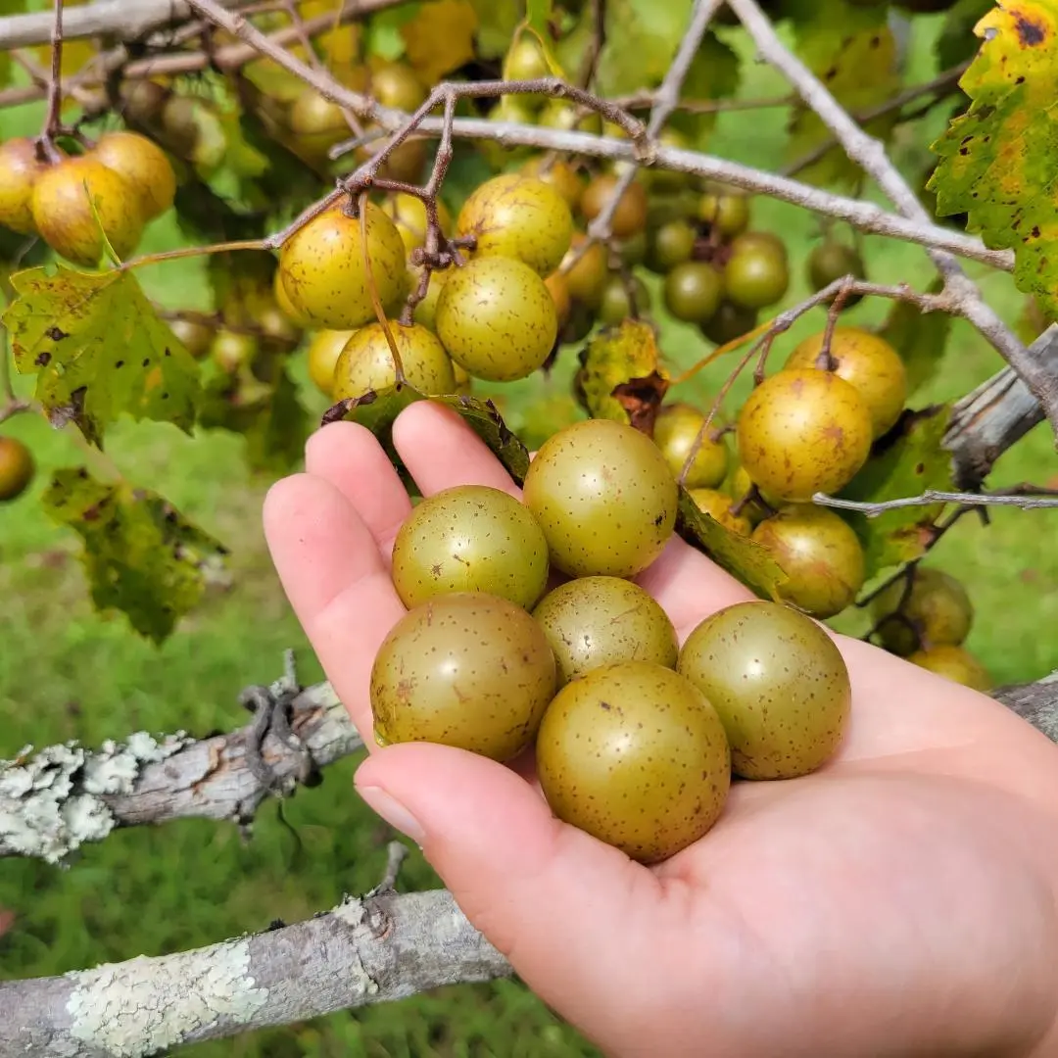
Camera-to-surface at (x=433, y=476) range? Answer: It's 12 inches away.
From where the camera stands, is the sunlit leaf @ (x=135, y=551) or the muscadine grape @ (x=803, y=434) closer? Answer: Pretty sure it's the muscadine grape.
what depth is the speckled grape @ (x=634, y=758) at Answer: 9 inches or so.
